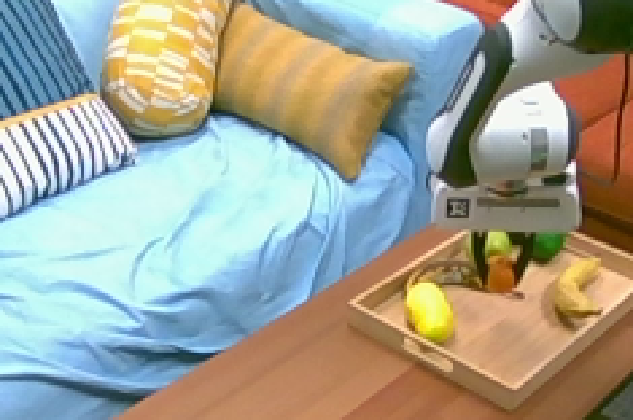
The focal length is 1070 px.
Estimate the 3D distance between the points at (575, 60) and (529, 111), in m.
0.178
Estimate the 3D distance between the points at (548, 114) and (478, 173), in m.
0.108
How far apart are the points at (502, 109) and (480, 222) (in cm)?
30.6
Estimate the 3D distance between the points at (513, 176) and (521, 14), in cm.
22.2
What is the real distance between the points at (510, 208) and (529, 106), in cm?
20.0
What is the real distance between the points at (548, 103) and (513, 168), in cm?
8.8
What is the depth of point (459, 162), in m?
1.241
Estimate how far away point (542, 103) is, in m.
1.264
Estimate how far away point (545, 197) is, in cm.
141.9
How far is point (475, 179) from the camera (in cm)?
125.5
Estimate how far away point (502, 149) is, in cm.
124.4
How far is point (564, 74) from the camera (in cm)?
110.3
